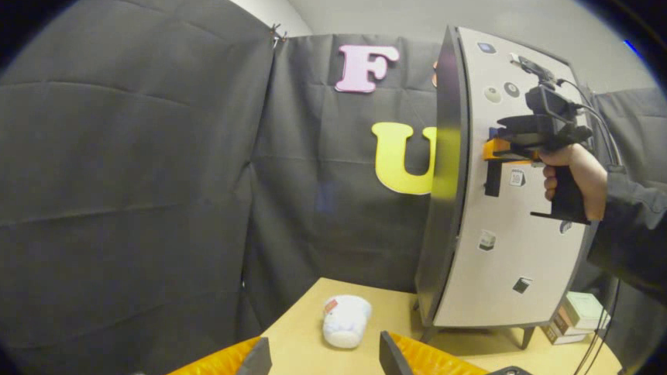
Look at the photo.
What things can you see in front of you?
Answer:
I can see a cabinet, a white container on a table, large colourful letters on a dark curtain, a hand holding a black and orange gripper device, and a small stack that looks like books.
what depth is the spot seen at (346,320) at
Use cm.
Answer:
53.0 cm
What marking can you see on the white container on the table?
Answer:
The white container has a small reddish patch near its top.
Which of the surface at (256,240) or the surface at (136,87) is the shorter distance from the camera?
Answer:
the surface at (136,87)
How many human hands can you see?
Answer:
There is one human hand in view.
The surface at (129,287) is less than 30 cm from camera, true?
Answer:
no
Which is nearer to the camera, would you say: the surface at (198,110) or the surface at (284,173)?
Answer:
the surface at (198,110)
